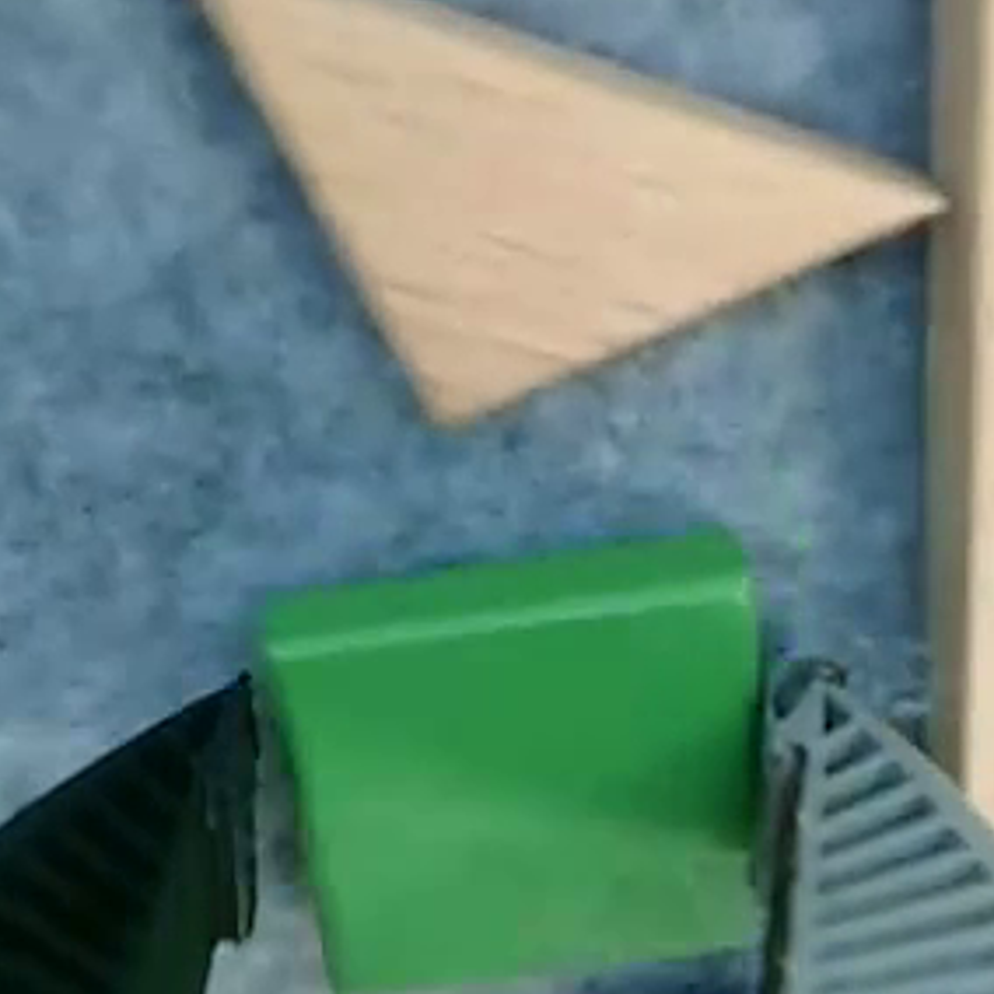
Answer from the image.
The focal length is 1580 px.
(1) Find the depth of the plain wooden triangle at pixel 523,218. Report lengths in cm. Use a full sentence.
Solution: From the lens, the plain wooden triangle at pixel 523,218 is about 9.5 centimeters away.
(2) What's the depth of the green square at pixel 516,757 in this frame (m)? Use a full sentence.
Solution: The estimated depth of the green square at pixel 516,757 from the camera is 0.116 meters.
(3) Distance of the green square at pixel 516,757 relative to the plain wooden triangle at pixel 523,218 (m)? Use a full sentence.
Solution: The distance separating the plain wooden triangle at pixel 523,218 and the green square at pixel 516,757 is roughly 0.042 meters.
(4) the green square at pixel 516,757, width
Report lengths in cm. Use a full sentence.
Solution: A gripper closing on the green square at pixel 516,757 needs an opening of about 3.4 centimeters.
